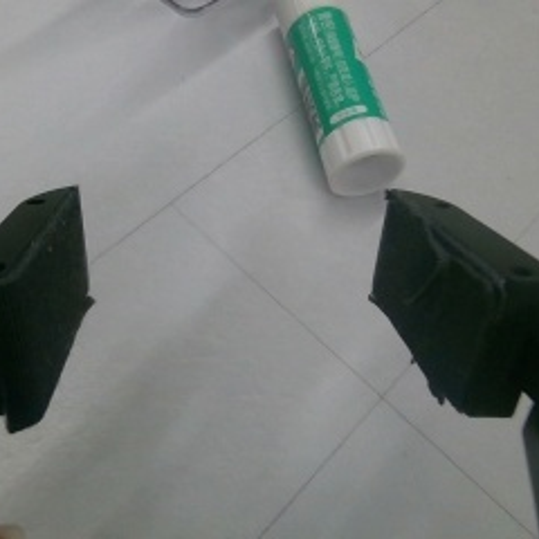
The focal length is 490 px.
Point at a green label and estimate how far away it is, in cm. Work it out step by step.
Position in the image: (335, 95)
Opposite edges: (298, 82), (359, 60)
Size in pixels = sqrt((359 - 298)^2 + (82 - 60)^2) = 65 px
True size: about 2.2 cm
Depth = focal length * true size / size in pixels = 490 * 2.2 / 65 = 16.6 cm
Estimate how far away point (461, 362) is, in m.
0.083
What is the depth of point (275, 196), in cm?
17.4
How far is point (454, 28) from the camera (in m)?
0.217
